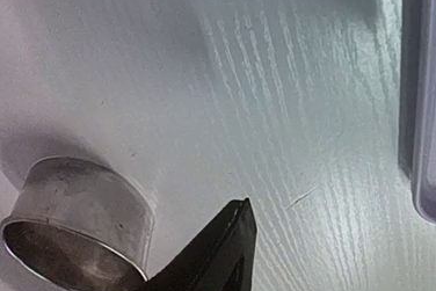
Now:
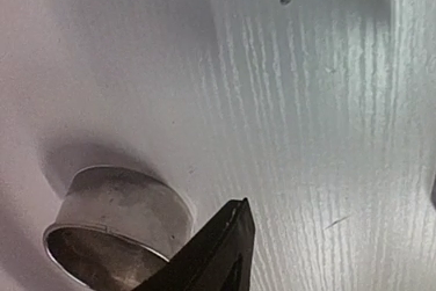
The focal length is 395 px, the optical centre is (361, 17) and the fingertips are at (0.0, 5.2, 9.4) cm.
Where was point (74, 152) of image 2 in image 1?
[29, 144]
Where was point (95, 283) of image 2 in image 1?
[55, 276]
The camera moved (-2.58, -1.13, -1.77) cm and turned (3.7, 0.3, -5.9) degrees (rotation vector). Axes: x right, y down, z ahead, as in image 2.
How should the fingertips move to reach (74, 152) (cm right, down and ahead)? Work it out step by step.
Match in image 1: (29, 144)
Lens distortion: too large to triangulate
Estimated depth ≈ 13.7 cm
Right of the camera ≈ -12.8 cm
Down from the camera ≈ 6.0 cm
From the fingertips = (right, down, depth) − fingertips = (-12.8, 6.0, 13.7) − (0.0, 5.2, 9.4) = (-12.8, 0.8, 4.3) cm
Between the fingers? no
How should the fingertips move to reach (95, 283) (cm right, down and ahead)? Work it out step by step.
Match in image 1: (55, 276)
Lens distortion: too large to triangulate
Estimated depth ≈ 13.2 cm
Right of the camera ≈ -13.0 cm
Down from the camera ≈ 13.0 cm
From the fingertips = (right, down, depth) − fingertips = (-13.0, 13.0, 13.2) − (0.0, 5.2, 9.4) = (-13.0, 7.8, 3.8) cm
Between the fingers? no
